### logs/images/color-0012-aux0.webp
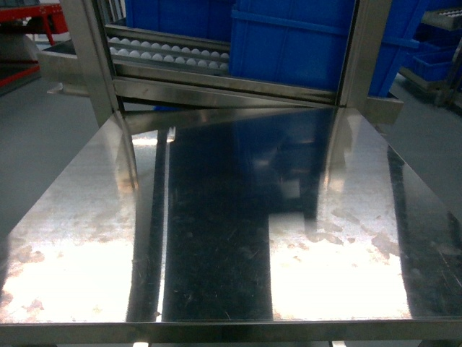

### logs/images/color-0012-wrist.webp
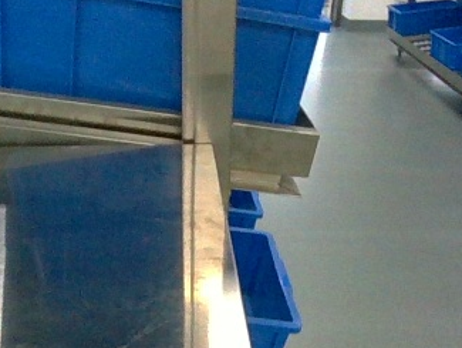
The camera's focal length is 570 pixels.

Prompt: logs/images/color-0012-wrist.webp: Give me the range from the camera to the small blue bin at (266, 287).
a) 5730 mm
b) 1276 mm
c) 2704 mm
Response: b

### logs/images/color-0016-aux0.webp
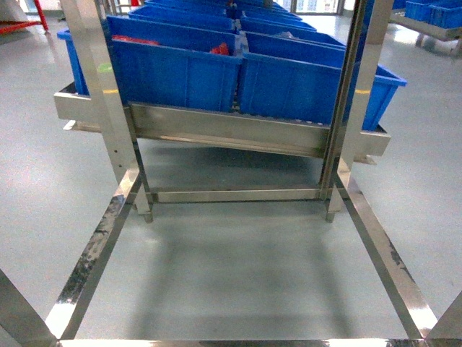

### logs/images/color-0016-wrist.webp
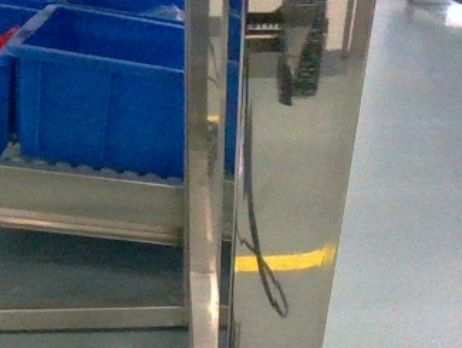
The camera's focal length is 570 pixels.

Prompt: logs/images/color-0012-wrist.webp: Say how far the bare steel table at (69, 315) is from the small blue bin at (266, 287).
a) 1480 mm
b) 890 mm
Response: b

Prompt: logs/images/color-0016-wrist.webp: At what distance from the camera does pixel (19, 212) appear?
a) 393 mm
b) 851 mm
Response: b

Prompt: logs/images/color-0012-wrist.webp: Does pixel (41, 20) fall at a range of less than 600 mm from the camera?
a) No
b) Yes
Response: a

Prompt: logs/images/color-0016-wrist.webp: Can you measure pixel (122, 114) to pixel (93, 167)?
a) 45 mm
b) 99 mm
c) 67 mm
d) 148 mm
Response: b

